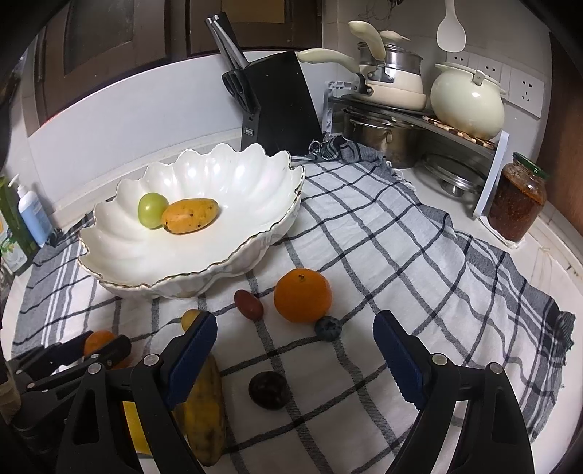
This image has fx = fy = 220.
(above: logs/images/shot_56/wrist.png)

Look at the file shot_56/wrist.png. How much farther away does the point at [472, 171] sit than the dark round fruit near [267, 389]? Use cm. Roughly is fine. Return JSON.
{"result_cm": 24}
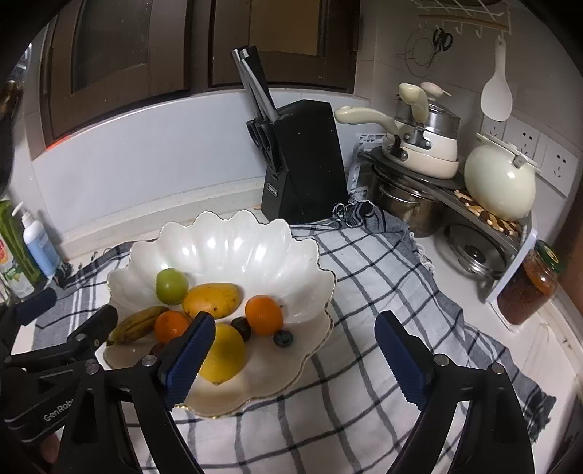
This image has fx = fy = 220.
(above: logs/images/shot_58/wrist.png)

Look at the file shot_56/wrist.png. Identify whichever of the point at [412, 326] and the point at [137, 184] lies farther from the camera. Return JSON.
{"result": "point at [137, 184]"}
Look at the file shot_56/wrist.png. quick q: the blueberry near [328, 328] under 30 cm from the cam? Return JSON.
{"result": true}
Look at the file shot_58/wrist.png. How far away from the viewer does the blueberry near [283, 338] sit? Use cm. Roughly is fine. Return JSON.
{"result_cm": 23}
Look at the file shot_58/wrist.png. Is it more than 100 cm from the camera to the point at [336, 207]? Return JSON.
{"result": false}
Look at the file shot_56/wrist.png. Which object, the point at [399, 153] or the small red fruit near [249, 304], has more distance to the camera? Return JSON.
{"result": "point at [399, 153]"}
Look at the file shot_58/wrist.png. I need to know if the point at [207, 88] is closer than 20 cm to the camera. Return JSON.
{"result": false}
